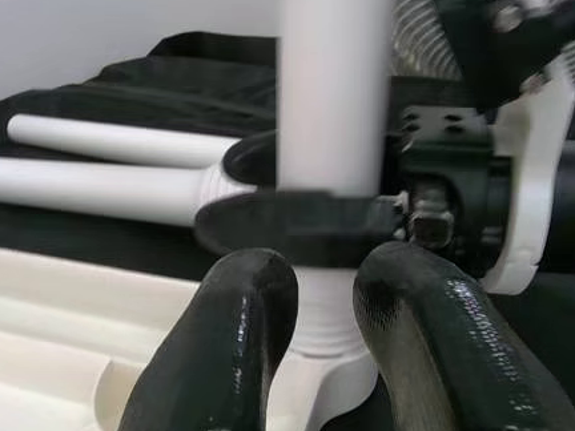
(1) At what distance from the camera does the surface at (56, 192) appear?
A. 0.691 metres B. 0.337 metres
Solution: B
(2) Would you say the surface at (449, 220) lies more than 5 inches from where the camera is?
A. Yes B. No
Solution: A
